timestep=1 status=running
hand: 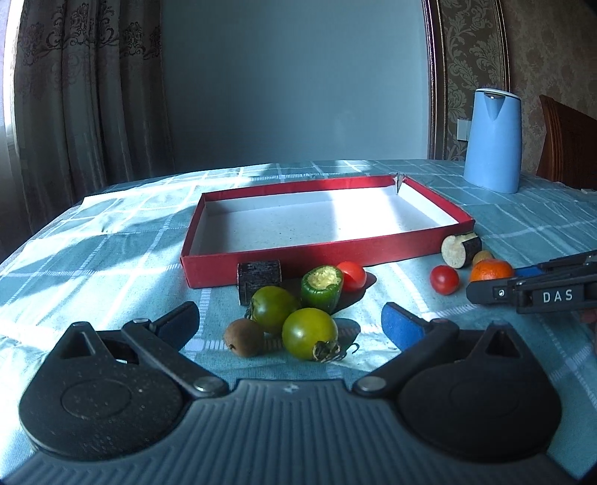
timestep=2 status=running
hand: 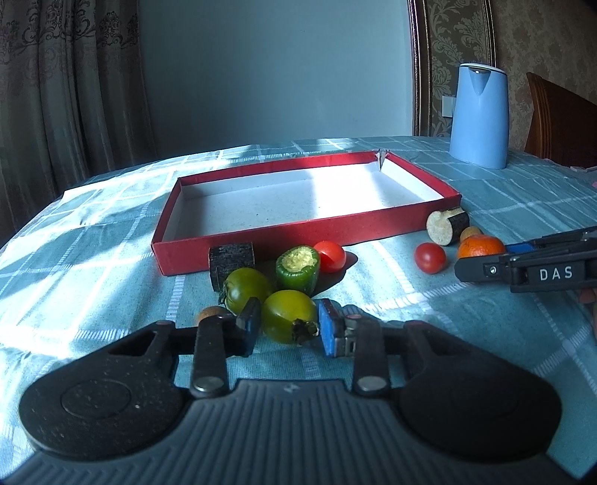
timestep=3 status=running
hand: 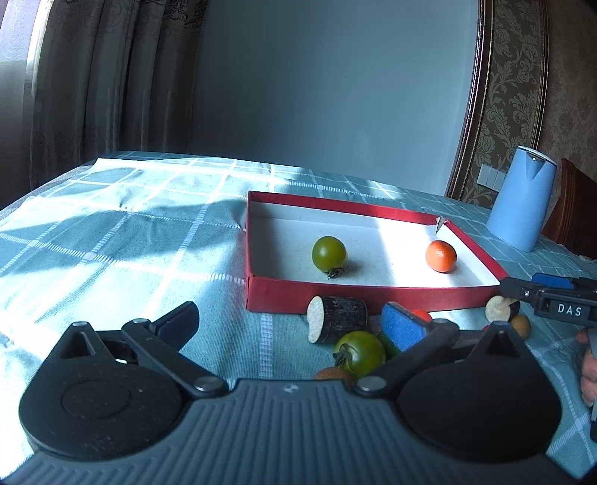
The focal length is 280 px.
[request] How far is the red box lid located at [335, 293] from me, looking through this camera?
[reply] About 8.1 in
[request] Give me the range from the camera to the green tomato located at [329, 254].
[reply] About 10.2 in
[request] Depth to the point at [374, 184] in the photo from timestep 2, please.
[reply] About 15.0 in
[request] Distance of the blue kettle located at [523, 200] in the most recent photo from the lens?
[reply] About 18.3 in
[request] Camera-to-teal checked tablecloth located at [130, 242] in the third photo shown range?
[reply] About 10.1 in
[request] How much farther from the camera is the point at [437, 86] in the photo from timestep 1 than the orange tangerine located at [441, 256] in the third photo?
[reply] 22.6 in
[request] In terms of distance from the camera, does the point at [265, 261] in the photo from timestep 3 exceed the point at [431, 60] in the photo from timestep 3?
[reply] No
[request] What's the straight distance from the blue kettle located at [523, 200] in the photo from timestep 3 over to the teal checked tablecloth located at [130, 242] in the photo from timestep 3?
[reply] About 28.7 in
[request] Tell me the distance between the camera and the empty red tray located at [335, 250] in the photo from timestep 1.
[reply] About 9.7 in
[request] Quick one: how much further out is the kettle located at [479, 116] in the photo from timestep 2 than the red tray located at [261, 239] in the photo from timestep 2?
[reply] About 9.0 in
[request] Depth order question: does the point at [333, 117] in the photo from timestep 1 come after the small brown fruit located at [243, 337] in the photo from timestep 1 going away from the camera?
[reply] Yes
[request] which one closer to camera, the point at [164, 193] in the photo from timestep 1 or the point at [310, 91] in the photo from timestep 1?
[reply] The point at [164, 193] in the photo from timestep 1
